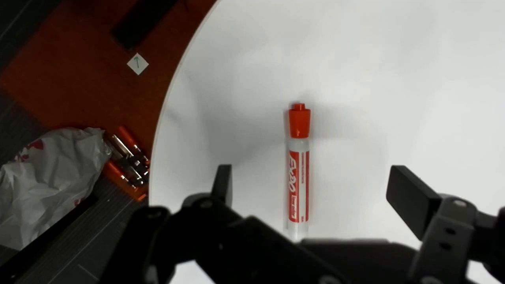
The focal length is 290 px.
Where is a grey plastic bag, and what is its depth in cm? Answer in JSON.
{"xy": [51, 178], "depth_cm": 76.2}
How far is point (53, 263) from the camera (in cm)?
108.0
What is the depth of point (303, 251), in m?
0.080
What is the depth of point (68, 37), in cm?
86.3
